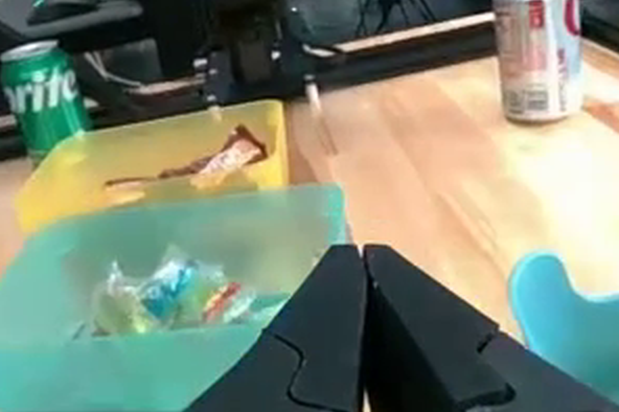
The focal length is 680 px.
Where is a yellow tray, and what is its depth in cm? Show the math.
Location: (139, 149)
Endpoints: (21, 189), (285, 141)
Apparent size = √((285 - 21)² + (189 - 141)²) = 268 px
Real size ≈ 19.7 cm
Depth = focal length · real size / apparent size = 680 · 19.7 / 268 = 50.0 cm
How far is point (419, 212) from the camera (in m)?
0.476
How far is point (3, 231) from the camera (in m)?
0.578
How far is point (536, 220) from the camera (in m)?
0.436
